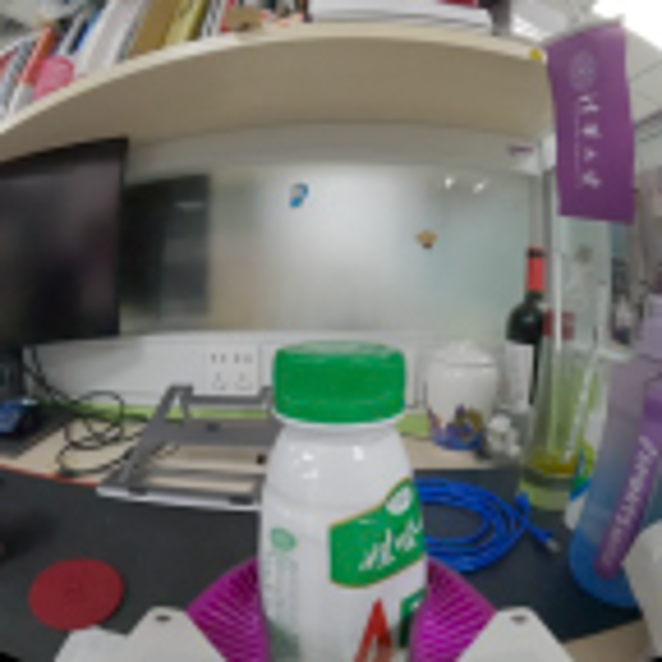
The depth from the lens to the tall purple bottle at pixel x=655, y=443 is 174 mm.
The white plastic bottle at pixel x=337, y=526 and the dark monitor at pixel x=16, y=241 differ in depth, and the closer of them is the white plastic bottle.
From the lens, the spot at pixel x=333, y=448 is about 93 mm away.
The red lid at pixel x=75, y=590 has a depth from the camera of 213 mm.
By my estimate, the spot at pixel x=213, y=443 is 445 mm from the camera.
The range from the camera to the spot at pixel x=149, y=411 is 607 mm.
